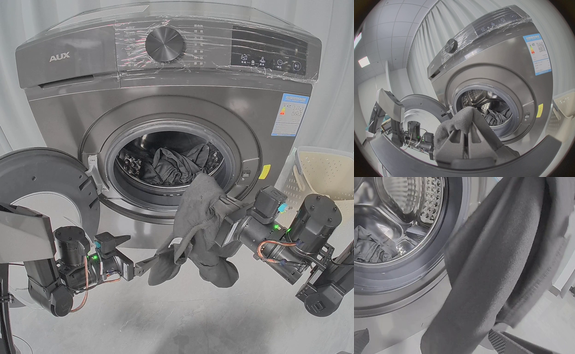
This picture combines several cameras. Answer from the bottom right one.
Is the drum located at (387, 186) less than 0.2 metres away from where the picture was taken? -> no
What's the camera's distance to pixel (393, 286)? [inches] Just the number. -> 9.4
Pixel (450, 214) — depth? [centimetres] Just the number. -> 31.2
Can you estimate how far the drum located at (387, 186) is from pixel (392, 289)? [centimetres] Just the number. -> 37.0
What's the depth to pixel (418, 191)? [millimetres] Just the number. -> 471
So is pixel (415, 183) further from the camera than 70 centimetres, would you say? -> no
